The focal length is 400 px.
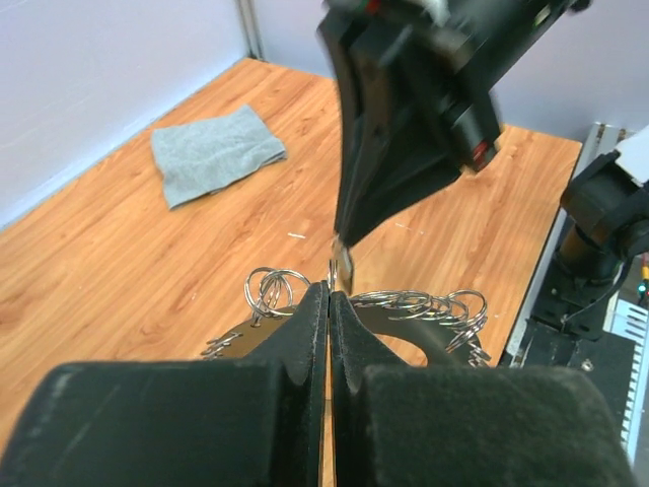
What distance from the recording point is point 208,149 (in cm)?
65.1

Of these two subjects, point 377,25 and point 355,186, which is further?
point 355,186

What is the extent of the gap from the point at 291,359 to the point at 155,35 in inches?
32.54

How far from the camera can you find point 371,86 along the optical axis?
0.17 metres

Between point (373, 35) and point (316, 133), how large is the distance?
0.56 m

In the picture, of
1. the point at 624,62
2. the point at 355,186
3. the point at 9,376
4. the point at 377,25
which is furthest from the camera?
the point at 624,62

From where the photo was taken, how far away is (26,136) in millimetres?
610

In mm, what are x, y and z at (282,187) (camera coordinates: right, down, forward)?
(-75, -93, 618)

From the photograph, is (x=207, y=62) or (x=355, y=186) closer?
(x=355, y=186)

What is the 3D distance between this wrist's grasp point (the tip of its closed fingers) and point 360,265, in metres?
0.37

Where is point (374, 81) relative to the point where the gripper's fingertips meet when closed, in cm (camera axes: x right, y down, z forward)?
(1.9, -8.8, 1.6)

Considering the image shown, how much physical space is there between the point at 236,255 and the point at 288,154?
216 mm

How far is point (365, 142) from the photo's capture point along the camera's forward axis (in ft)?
0.65

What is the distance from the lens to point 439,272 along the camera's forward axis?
49.8 centimetres

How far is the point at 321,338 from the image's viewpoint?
0.309ft

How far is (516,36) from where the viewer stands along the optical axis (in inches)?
6.76

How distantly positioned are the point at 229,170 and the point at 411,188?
0.46 meters

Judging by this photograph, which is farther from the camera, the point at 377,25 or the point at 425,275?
the point at 425,275

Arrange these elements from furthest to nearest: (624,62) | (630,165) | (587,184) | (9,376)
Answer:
(624,62) → (9,376) → (587,184) → (630,165)

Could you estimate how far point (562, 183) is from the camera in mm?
580

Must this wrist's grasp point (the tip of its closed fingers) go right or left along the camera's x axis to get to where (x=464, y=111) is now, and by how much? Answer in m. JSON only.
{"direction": "right", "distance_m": 0.062}

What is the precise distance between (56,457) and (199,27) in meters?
0.92

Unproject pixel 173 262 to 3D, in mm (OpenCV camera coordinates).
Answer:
(-215, 21, 541)

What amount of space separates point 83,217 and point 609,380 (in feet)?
2.37

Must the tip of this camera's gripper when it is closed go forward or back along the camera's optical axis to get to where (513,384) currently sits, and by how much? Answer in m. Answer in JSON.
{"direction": "back", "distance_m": 0.116}

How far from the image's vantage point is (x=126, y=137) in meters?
0.73

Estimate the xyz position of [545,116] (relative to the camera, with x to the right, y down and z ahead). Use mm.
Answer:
(377, -231, 691)
